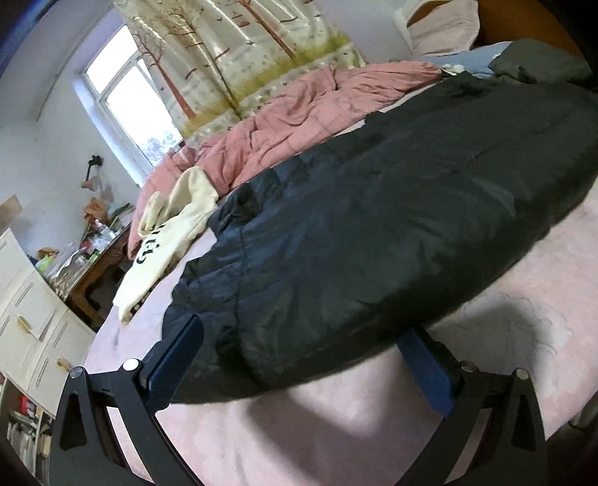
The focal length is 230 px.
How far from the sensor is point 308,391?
0.378ft

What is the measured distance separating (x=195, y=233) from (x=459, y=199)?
1.898ft

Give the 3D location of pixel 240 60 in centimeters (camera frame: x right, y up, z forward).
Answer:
(-32.1, 107.3, 94.1)

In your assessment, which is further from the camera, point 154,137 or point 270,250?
point 154,137

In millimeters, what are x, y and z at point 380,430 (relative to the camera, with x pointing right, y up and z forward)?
(39, -85, 77)

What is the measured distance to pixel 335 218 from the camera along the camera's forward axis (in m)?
0.131

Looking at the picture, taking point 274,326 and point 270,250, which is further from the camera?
point 270,250

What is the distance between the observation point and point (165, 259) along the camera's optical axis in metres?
0.487

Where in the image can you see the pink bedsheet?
[523, 337]

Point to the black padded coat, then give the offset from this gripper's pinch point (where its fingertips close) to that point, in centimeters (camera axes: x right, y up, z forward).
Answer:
(373,232), offset (3.6, 4.3, -2.8)

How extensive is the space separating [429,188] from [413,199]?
11mm

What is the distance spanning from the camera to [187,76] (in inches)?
36.40

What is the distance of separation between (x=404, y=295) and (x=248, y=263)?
0.109 metres

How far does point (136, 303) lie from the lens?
43.6 centimetres

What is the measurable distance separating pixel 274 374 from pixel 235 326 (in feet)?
0.115

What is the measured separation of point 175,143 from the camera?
142.3cm

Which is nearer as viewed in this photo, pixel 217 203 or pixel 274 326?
pixel 274 326

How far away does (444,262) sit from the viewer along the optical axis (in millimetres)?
77

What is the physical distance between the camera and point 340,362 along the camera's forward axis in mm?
101
